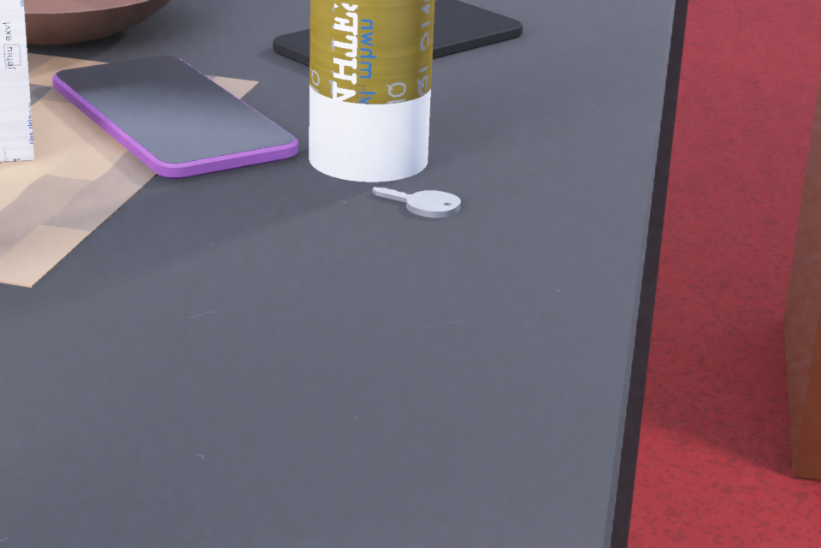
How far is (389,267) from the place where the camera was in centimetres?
71.4

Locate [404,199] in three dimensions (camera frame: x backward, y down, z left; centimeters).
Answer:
(-77.8, -3.5, 0.3)

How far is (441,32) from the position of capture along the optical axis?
0.999 meters

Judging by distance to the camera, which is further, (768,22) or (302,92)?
(768,22)

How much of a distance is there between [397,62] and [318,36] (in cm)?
4.0

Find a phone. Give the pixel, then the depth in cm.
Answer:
(174, 116), 84.8 cm

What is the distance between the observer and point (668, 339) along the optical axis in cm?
247.7

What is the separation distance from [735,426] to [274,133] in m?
1.535

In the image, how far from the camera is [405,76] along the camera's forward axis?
30.85 inches

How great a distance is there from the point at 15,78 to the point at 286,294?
200 mm

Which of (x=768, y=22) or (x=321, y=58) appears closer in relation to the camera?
(x=321, y=58)

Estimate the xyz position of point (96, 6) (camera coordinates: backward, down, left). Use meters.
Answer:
(-1.035, -0.169, 0.199)

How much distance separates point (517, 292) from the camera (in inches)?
27.41

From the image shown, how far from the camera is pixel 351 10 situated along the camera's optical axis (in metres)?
0.766

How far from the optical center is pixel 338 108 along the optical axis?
0.789 metres

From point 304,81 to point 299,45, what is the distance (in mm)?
42

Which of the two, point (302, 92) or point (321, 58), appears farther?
point (302, 92)

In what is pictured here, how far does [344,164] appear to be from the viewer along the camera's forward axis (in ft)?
2.625
